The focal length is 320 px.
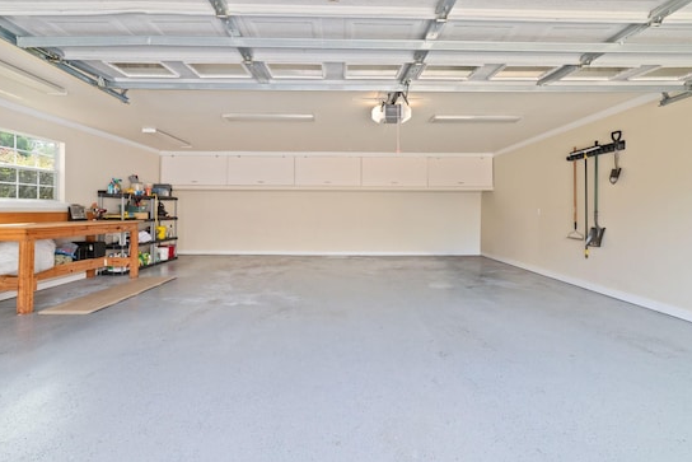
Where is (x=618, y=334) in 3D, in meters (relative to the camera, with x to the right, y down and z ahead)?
(2.44, 0.91, 2.98)

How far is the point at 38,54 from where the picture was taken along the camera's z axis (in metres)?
2.47

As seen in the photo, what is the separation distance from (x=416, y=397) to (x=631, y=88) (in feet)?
11.8

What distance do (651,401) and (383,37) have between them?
112 inches

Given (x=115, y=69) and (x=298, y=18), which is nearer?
(x=298, y=18)

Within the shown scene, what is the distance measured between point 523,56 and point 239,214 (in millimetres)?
6993

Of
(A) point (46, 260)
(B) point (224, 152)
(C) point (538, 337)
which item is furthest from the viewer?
(B) point (224, 152)

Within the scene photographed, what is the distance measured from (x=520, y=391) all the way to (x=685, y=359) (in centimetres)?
155

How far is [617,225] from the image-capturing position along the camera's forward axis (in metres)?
4.18

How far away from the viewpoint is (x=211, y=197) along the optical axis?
26.4 ft

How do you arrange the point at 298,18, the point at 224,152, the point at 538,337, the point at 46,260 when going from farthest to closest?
the point at 224,152 → the point at 46,260 → the point at 538,337 → the point at 298,18

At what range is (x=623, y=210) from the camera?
4.09 m

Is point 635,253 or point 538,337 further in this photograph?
point 635,253

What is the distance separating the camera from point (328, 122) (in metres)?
4.82

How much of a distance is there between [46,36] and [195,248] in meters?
6.32

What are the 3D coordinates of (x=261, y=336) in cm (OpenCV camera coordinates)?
(-73, 90, 282)

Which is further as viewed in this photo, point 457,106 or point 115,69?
point 457,106

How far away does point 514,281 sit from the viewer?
513 centimetres

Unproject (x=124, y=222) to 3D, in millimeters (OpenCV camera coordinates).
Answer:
(-3555, -156, 5127)

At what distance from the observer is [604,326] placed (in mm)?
3174

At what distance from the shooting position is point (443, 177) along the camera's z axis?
7.58m

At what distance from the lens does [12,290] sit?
12.1 feet

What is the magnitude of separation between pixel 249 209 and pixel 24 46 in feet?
19.2
